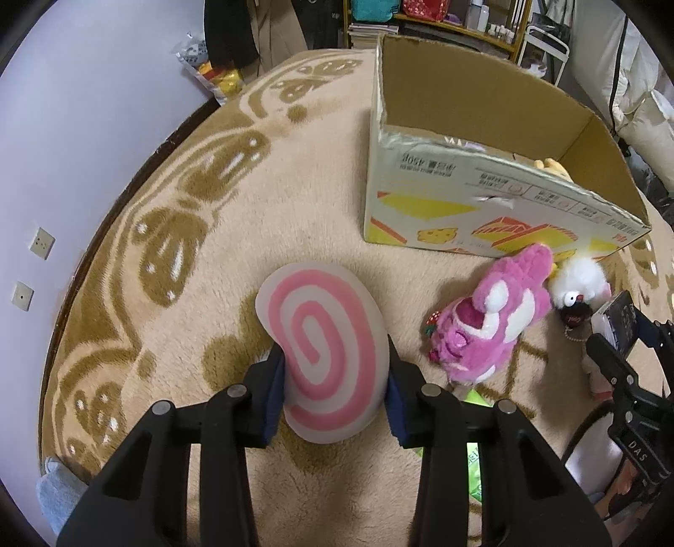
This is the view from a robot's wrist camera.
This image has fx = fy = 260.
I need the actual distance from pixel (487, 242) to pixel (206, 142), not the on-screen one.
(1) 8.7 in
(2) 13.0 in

2

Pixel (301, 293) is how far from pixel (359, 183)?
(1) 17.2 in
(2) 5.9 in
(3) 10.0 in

2

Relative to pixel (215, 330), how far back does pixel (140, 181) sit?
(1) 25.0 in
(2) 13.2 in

1

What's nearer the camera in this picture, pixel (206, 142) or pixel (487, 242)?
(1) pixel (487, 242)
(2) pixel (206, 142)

1

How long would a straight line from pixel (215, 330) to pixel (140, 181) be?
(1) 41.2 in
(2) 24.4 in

1

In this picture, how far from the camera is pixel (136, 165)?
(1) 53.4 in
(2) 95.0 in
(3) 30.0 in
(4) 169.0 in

3

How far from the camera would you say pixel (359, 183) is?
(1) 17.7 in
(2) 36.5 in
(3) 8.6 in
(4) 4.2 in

3

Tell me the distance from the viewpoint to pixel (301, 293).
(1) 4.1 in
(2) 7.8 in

1

